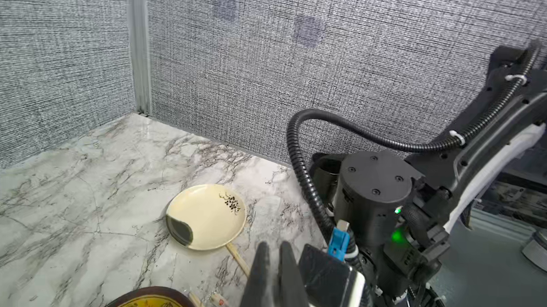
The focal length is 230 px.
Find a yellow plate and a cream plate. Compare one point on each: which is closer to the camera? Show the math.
Yellow plate: at (152, 304), depth ≈ 6.9 cm
Cream plate: at (206, 211), depth ≈ 44.3 cm
Comparison: 6.9 < 44.3
Closer to the camera: yellow plate
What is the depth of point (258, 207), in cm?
48.7
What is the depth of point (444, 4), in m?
0.474
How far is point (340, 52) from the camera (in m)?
0.562
